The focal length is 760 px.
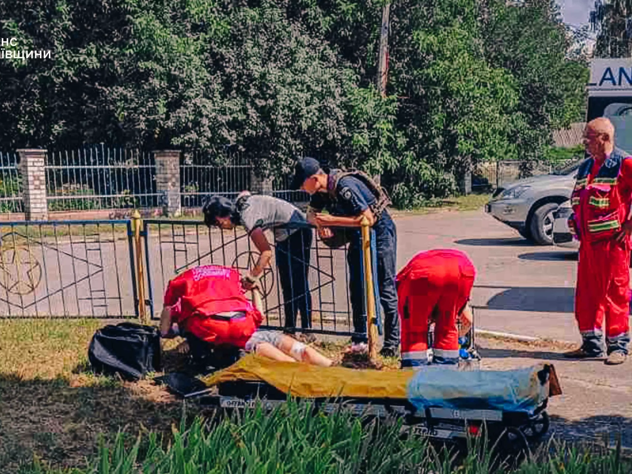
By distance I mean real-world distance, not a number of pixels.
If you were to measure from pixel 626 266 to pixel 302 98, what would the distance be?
590 inches

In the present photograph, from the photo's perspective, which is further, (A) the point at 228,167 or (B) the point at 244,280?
(A) the point at 228,167

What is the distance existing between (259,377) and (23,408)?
73.0 inches

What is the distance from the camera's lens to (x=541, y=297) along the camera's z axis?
8.96 m

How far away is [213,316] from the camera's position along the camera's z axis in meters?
5.07

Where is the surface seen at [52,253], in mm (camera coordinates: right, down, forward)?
(-4551, 281, 13167)

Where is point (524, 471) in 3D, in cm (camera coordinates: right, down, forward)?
(70, 79, 255)

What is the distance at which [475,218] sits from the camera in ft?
65.3

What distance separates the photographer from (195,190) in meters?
20.2

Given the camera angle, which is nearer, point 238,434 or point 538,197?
point 238,434

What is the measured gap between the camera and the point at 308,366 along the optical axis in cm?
425

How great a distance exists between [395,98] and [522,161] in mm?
9722

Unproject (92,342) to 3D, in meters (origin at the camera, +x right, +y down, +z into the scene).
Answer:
(-1.65, 0.78, 5.61)

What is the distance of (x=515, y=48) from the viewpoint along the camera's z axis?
2870 cm

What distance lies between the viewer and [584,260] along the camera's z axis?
5927mm

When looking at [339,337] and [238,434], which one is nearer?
[238,434]

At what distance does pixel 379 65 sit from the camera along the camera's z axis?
2156 cm

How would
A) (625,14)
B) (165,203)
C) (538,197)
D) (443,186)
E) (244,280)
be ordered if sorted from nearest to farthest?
(244,280) < (538,197) < (165,203) < (443,186) < (625,14)

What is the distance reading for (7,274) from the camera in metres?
8.82

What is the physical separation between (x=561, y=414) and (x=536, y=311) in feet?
11.4

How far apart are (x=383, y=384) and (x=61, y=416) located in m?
2.20

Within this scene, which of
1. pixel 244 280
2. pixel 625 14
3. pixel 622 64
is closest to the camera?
pixel 244 280

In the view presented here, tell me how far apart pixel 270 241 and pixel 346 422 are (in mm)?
3526
